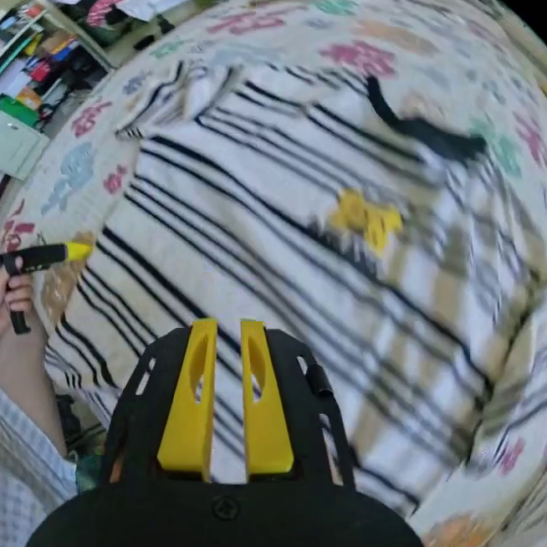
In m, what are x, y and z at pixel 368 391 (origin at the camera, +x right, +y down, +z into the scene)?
(0.098, 0.109, 0.203)

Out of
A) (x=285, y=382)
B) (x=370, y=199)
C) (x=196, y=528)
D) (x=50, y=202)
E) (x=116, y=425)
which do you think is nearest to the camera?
(x=196, y=528)

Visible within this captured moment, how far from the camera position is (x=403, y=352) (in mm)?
208

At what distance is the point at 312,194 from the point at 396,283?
12.5cm

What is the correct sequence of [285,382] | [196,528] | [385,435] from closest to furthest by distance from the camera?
[196,528] → [285,382] → [385,435]

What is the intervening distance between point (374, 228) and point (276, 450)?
231 mm

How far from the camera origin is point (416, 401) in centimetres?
19.5

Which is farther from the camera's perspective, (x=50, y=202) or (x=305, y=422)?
(x=50, y=202)

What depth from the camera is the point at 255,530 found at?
0.095 feet

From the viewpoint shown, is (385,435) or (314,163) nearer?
(385,435)

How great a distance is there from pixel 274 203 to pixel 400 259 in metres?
0.142

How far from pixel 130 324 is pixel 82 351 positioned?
0.356ft

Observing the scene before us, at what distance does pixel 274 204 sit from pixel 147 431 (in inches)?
9.42

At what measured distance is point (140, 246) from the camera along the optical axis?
266 millimetres

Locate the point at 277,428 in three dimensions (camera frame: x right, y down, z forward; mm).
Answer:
(3, 46, 60)

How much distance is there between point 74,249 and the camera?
26.5 cm

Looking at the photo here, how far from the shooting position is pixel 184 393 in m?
0.067

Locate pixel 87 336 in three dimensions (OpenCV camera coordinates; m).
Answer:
(-0.259, 0.077, 0.251)

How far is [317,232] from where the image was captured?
0.796ft

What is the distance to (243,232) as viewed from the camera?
0.252 metres

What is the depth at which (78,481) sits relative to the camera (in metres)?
0.178

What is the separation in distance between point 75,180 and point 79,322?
0.280 m
